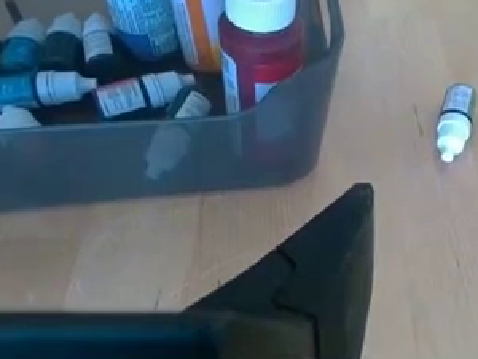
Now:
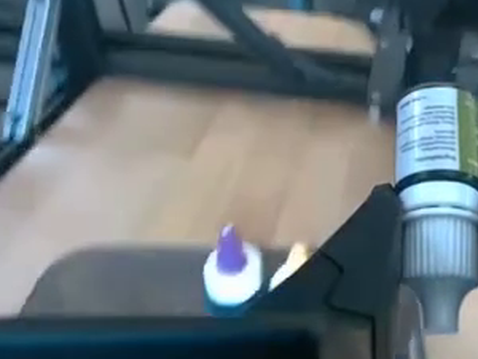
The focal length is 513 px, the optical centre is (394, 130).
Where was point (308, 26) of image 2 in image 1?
out of view
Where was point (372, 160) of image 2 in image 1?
out of view
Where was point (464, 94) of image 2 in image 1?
moved
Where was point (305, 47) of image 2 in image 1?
out of view
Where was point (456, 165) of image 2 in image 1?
moved
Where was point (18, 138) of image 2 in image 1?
out of view
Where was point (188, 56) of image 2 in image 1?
out of view
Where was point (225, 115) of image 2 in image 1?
out of view
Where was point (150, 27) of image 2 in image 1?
out of view
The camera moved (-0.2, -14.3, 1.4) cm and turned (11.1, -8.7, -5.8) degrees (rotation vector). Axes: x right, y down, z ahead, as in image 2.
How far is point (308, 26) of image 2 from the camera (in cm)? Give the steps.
Same point in image 1: out of view, so can't triangulate
Depth: about 65.1 cm
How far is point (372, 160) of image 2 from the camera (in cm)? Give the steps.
Same point in image 1: out of view, so can't triangulate
Depth: about 46.9 cm
